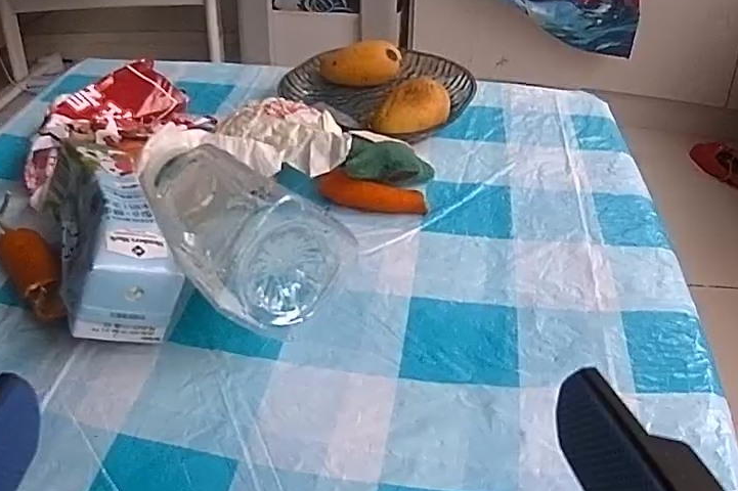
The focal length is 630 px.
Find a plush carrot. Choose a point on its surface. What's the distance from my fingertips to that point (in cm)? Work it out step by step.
Where the fingertips would meet: at (299, 378), depth: about 12.9 cm
Plush carrot: at (339, 186), depth: about 37.6 cm
Ahead = object depth - fingertip depth = 37.6 - 12.9 = 24.7 cm
Right of the fingertips: about 2.6 cm
Down from the fingertips: about -4.7 cm
Distance = sqrt(ahead^2 + right^2 + down^2) = sqrt(24.7^2 + 2.6^2 + (-4.7)^2) = 25.3 cm
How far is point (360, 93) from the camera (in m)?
0.505
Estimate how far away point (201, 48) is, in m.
1.630
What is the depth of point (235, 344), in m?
0.291
